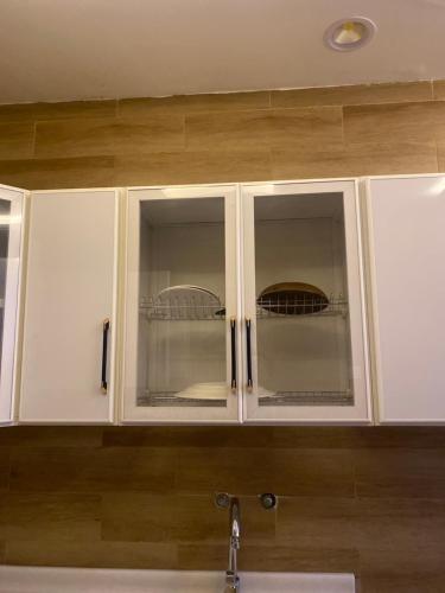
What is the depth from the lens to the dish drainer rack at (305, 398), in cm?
144.7
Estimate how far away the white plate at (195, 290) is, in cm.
157.8
